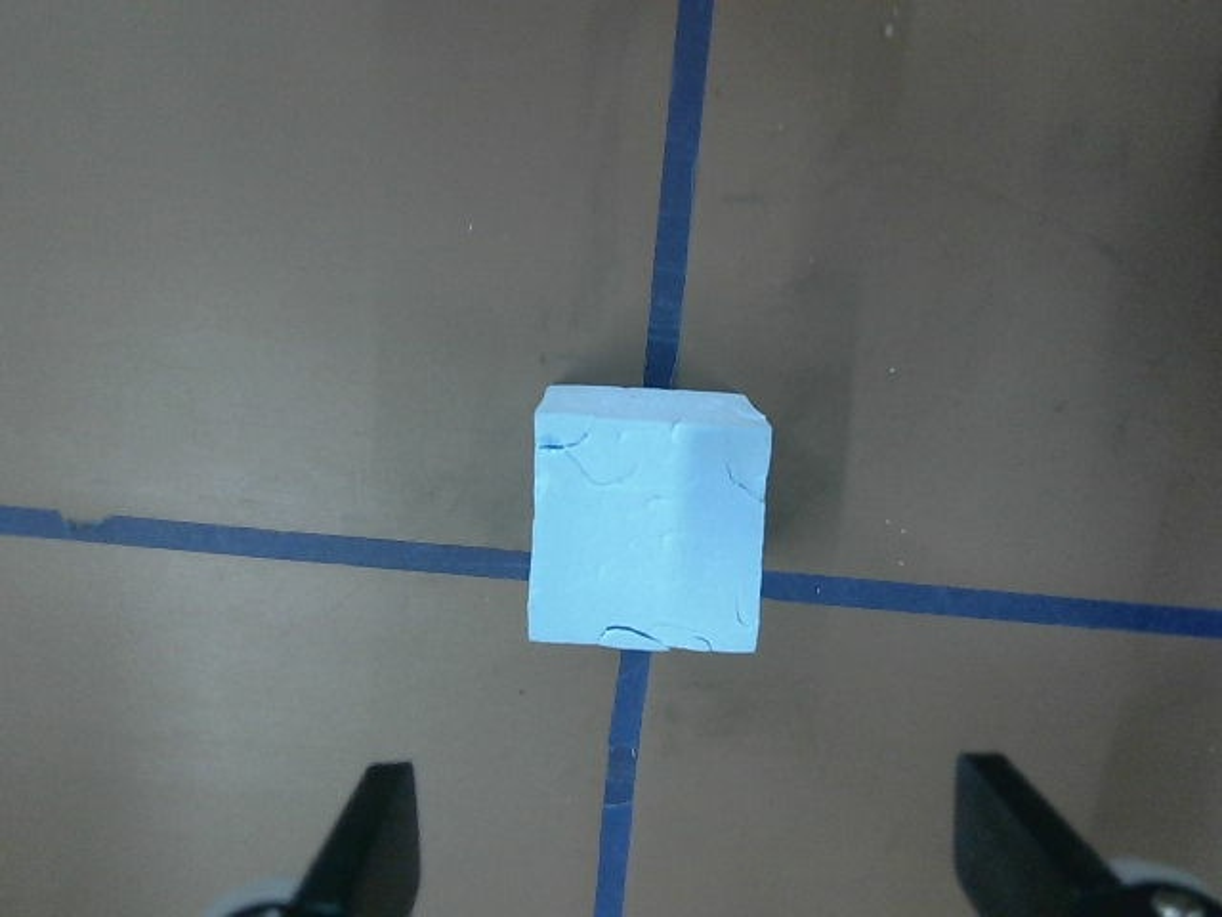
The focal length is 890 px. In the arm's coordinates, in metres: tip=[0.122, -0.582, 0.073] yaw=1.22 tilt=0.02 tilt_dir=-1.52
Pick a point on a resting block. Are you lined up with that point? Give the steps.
Resting block: pixel (652, 476)
Spot straight below the gripper: (664, 639)
Error right in the image: about -0.002 m
Error up in the image: about 0.044 m
Image right, in the arm's axes = (cos(yaw), sin(yaw)) = (cos(1.22), sin(1.22)) = (0.344, 0.939)
Image up, in the arm's axes = (-sin(yaw), cos(yaw)) = (-0.939, 0.344)
Move = error right * image right + error up * image up = -0.002 * (0.344, 0.939) + 0.044 * (-0.939, 0.344) = (-0.042, 0.013) m
Goal = tip + move = (0.122, -0.582) + (-0.042, 0.013) = (0.080, -0.569) m
Distance to move = sqrt((-0.042)^2 + 0.013^2) = 0.044 m
Lined up (within 0.02 m)? 0.044 >= 0.02, so no
